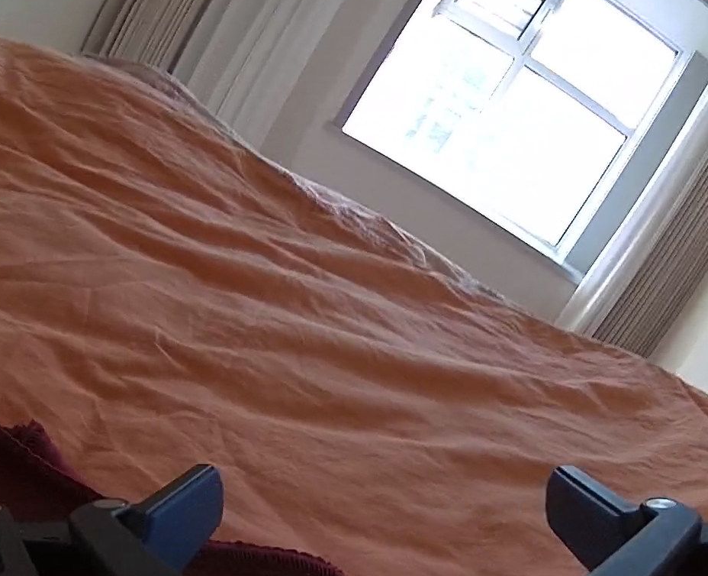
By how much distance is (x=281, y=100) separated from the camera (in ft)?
7.993

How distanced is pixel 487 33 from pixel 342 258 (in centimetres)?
283.1

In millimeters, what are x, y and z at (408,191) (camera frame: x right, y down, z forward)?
(245, -442, 2558)

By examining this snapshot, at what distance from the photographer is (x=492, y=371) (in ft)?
1.581

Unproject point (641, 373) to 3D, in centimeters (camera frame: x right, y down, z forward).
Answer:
(37.2, 10.5, 66.4)

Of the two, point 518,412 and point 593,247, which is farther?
point 593,247

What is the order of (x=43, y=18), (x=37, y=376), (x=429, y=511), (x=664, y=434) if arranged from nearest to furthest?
1. (x=37, y=376)
2. (x=429, y=511)
3. (x=664, y=434)
4. (x=43, y=18)

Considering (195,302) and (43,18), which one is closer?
(195,302)

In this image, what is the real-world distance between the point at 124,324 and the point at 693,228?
2.611 m

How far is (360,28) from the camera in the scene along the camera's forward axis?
2.384m

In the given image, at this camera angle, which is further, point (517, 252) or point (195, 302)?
point (517, 252)

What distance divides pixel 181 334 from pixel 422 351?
0.235 metres

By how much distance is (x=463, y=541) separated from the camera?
0.274 meters

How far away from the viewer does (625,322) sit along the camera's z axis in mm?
2412

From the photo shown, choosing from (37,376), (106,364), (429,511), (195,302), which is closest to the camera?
(37,376)

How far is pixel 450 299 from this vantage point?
0.629m

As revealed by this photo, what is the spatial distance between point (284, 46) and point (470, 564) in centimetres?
244.6

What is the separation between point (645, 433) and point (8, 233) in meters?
0.597

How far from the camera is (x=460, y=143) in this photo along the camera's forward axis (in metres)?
3.004

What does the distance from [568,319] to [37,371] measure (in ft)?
8.370

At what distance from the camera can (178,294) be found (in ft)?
1.070

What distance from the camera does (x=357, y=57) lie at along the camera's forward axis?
2423 millimetres

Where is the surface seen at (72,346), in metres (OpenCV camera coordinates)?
(-0.129, 0.024, 0.236)
